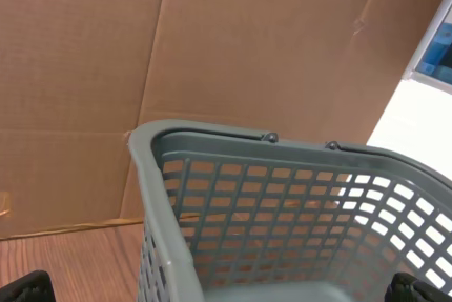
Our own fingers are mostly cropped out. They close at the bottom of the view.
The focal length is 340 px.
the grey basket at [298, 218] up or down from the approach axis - down
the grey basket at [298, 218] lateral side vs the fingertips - right
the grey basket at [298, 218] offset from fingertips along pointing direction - 323 mm
